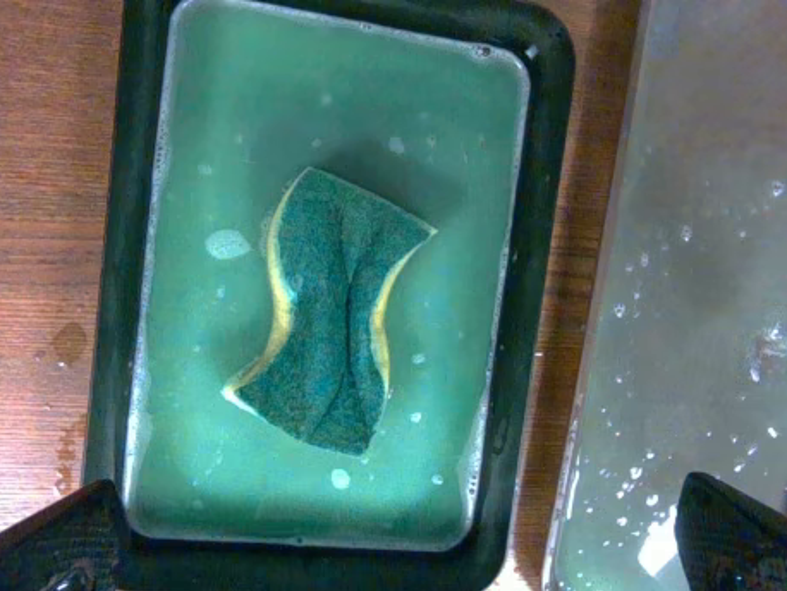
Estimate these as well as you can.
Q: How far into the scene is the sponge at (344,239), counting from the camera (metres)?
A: About 0.256 meters
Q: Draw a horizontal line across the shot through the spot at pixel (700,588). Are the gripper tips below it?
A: No
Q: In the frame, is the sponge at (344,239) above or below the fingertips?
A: Above
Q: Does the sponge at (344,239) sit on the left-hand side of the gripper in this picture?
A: Yes
